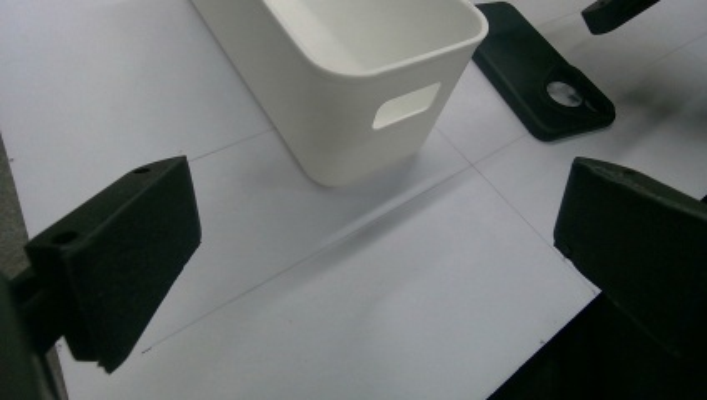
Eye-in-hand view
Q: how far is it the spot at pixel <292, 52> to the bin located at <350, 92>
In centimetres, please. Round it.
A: About 3 centimeters
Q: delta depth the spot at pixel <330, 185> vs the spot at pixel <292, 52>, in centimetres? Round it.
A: About 6 centimeters
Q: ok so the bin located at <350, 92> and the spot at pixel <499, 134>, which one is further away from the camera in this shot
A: The spot at pixel <499, 134>
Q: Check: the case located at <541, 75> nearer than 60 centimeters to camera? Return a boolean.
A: True
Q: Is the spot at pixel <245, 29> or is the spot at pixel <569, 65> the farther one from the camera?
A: The spot at pixel <569, 65>
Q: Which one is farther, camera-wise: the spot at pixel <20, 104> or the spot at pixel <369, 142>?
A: The spot at pixel <20, 104>
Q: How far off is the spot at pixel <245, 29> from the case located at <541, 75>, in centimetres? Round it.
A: About 24 centimeters
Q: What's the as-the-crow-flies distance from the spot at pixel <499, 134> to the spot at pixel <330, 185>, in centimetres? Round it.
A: About 14 centimeters
